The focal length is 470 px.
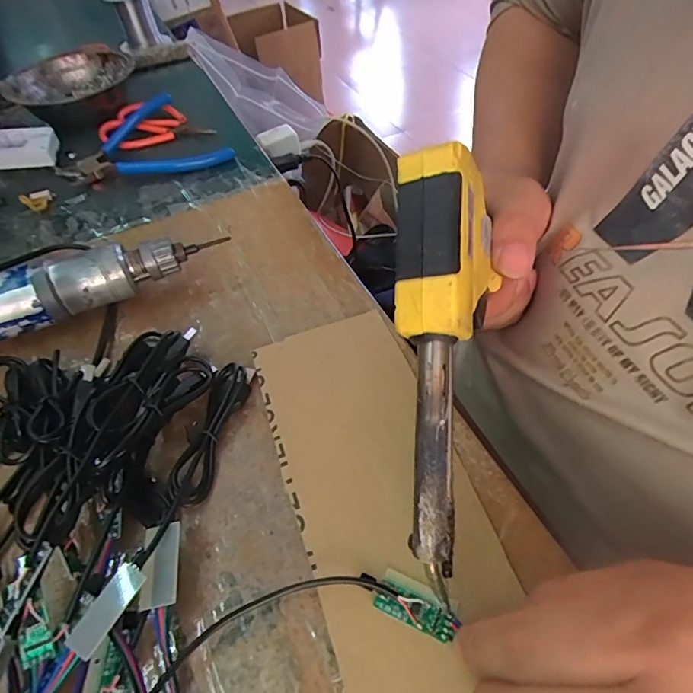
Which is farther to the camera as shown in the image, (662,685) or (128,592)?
(128,592)

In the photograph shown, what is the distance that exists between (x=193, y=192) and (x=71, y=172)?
0.119 metres

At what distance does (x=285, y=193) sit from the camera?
396 millimetres

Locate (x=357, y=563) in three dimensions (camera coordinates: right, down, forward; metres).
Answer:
(0.005, 0.097, 0.211)

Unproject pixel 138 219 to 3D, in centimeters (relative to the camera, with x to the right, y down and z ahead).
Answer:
(-17.1, -10.4, 38.7)

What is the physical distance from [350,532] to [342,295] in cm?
15.9

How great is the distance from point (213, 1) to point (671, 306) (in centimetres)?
160.8

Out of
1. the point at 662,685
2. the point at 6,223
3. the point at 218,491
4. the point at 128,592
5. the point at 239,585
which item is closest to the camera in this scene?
the point at 662,685

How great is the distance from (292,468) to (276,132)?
17.96 inches

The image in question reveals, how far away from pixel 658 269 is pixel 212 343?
9.70 inches

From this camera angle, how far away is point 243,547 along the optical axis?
22.4cm

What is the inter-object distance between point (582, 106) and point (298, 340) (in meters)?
0.198

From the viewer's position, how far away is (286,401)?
267mm

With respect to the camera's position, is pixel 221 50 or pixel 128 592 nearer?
pixel 128 592

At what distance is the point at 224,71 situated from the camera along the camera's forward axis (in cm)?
59.4

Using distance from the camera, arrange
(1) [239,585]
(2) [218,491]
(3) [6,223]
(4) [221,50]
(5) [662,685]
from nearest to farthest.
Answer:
(5) [662,685]
(1) [239,585]
(2) [218,491]
(3) [6,223]
(4) [221,50]

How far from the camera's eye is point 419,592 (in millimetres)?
203

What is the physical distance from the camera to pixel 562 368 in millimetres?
246

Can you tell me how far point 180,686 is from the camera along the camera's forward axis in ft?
0.625

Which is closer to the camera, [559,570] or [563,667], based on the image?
[563,667]

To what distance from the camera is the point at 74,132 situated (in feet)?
1.568

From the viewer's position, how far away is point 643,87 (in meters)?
0.207

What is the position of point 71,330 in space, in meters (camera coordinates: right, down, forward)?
(-0.183, -0.010, 0.314)
